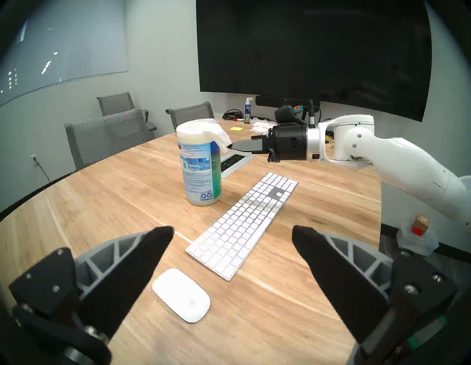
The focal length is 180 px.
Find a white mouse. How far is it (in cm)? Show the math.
Location: (179, 292)
Edges: (170, 308), (194, 281)
Size in the image = sqrt((194 - 170)**2 + (308 - 281)**2) = 36 px
Actual size ~ 5.7 cm
Depth = focal length * actual size / size in the image = 180 * 5.7 / 36 = 28.5 cm
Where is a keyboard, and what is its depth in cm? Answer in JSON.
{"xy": [224, 246], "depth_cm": 37.8}
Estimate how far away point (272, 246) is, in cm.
38.6
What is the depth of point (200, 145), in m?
0.410
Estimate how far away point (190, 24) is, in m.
1.438
